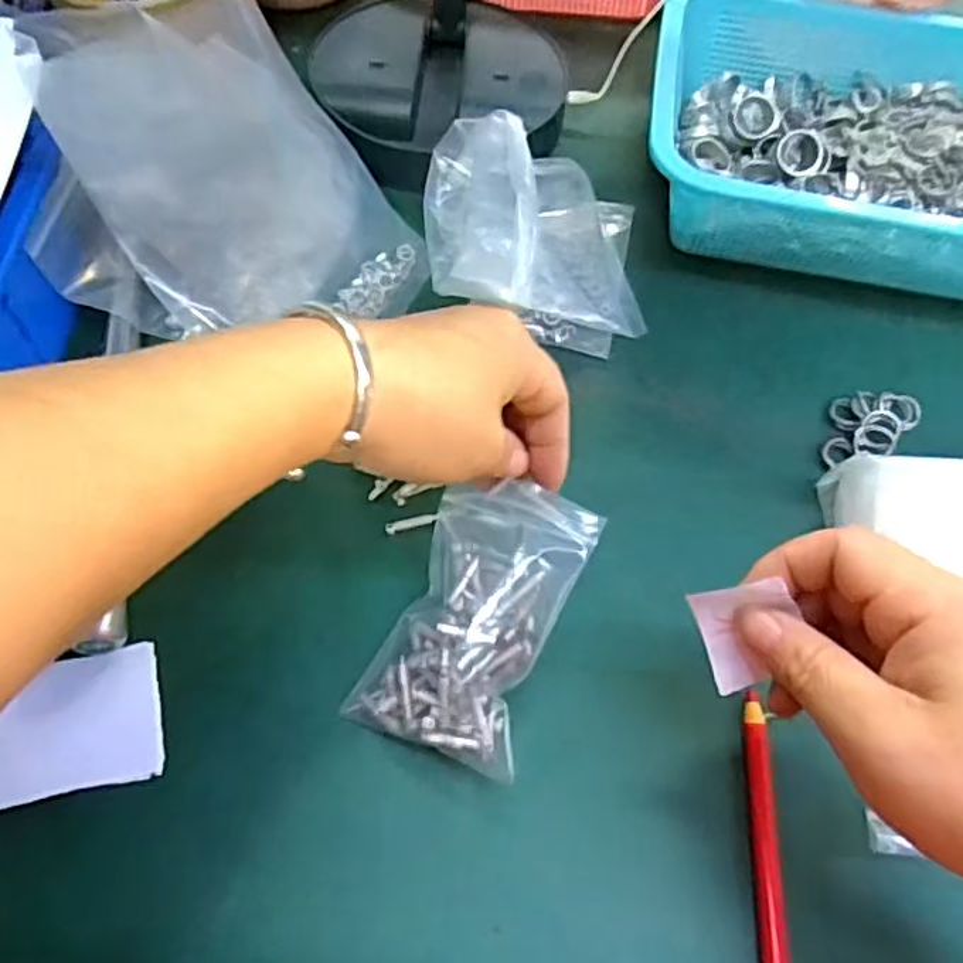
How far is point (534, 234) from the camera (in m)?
0.40
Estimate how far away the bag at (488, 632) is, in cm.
32.6
